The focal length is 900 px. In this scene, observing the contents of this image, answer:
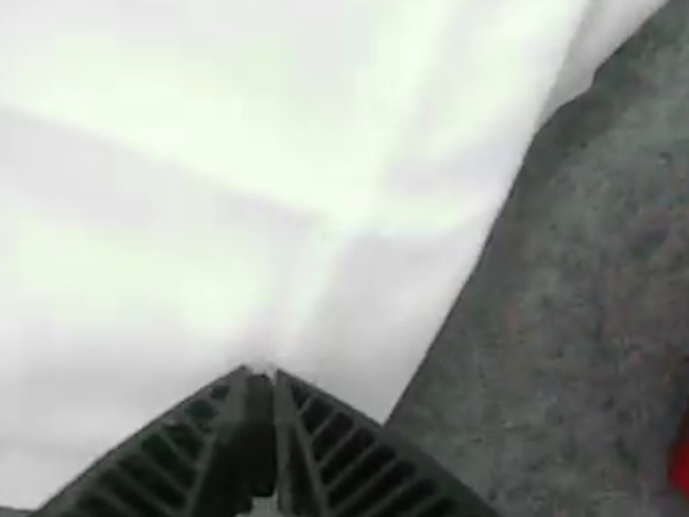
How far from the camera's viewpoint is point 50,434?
14.2 cm

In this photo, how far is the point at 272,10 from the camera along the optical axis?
0.129 metres

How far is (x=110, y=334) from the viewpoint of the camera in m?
0.139

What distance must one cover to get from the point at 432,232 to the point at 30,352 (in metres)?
0.064

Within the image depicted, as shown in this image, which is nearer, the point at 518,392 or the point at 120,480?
the point at 120,480

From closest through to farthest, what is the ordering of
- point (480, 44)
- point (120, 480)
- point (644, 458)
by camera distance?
point (120, 480)
point (480, 44)
point (644, 458)

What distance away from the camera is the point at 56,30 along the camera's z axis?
127 millimetres

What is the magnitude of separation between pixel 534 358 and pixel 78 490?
76 mm

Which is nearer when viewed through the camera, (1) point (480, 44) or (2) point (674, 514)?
(1) point (480, 44)

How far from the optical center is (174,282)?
13.7cm

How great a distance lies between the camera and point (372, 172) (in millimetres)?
134

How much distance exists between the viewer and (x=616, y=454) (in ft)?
0.498

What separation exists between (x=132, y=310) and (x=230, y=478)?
0.115ft

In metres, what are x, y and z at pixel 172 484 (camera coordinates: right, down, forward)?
(-0.020, 0.026, 0.105)

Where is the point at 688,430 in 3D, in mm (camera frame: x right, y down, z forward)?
(55, 27, 146)

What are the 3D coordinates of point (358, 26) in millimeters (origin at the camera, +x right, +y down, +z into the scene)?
(2, -33, 130)

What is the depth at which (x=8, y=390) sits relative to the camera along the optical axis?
140 millimetres

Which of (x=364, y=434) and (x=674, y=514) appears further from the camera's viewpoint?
(x=674, y=514)

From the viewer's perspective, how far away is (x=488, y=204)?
135 mm

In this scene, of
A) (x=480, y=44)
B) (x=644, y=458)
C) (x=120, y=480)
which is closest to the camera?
(x=120, y=480)

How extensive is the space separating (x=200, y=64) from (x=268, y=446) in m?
0.055

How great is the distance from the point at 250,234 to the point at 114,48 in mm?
33

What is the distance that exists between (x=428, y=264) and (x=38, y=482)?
0.233 ft
